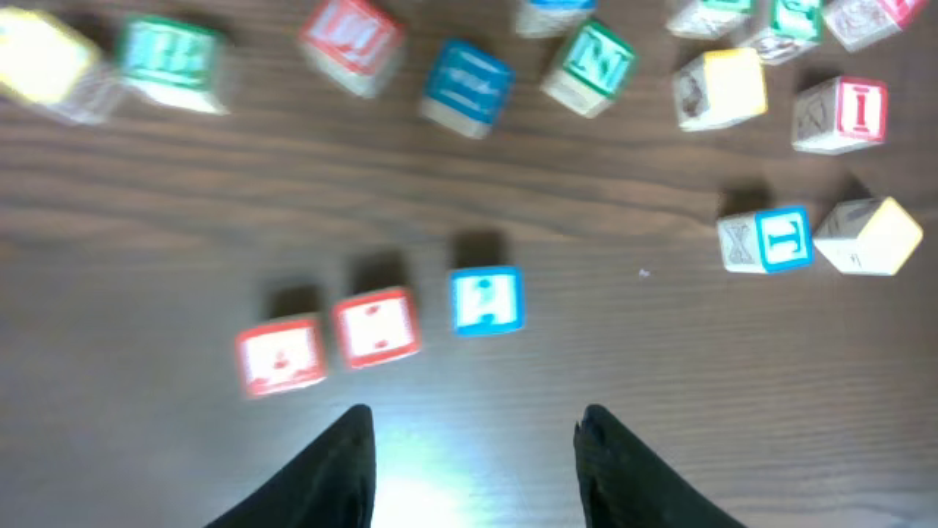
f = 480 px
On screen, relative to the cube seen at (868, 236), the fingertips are lower.
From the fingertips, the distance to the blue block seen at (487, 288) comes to 0.129 m.
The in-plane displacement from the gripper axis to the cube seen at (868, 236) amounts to 0.213 m right and 0.026 m down.
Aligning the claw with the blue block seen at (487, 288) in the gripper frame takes 0.007 m right and 0.035 m down.
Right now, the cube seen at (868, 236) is 0.269 m from the gripper tips.
